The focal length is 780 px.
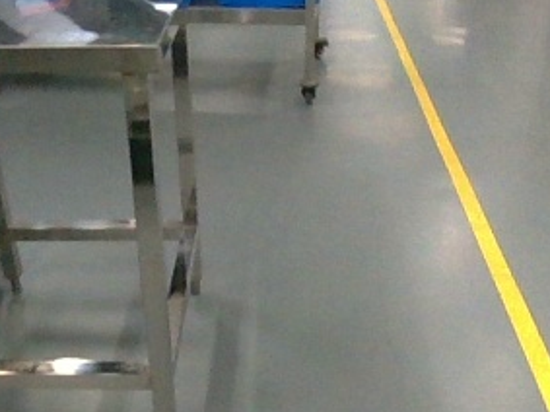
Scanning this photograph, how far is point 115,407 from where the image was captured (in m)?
1.596

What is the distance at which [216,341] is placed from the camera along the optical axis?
1.818 m

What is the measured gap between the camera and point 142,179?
1206 mm

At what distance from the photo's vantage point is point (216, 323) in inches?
74.33

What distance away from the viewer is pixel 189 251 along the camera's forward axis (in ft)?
5.930

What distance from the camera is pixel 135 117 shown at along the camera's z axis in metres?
1.157

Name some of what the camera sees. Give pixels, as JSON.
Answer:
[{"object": "steel table", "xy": [2, 18]}]
